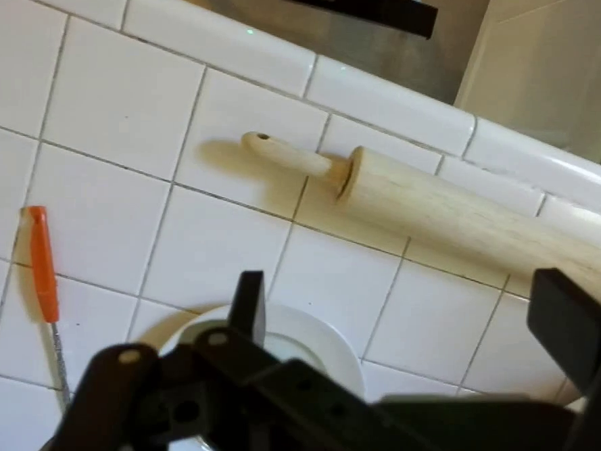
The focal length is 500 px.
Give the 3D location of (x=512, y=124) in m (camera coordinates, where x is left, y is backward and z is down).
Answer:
(-0.420, -0.982, -0.202)

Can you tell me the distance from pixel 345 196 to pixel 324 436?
0.34 meters

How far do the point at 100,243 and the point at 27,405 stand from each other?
178 mm

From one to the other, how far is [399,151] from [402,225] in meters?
0.07

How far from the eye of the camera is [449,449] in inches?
3.28

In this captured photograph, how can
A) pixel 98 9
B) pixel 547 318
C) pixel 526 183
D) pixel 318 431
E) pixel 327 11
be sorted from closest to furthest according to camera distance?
pixel 318 431, pixel 547 318, pixel 98 9, pixel 526 183, pixel 327 11

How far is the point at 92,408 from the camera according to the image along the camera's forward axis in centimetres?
9.3

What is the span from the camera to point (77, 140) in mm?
425

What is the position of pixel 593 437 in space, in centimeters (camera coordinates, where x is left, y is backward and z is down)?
(-4.4, -7.5, 3.2)

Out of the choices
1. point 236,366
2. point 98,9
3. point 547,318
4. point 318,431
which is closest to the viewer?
point 318,431

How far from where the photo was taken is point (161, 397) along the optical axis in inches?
4.30

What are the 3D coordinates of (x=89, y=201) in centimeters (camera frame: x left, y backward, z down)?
(18.5, -43.7, -2.1)

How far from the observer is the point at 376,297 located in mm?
480

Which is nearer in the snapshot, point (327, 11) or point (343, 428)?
point (343, 428)

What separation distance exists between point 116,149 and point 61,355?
201 millimetres

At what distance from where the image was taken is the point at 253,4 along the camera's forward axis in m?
1.26

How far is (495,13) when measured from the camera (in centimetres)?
123.8

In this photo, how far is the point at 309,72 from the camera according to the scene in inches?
16.87

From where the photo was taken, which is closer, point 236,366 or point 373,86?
point 236,366

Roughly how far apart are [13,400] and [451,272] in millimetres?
436

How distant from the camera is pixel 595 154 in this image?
2.385ft

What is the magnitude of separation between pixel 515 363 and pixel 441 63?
1017 mm

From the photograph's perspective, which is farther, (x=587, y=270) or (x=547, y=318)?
(x=587, y=270)
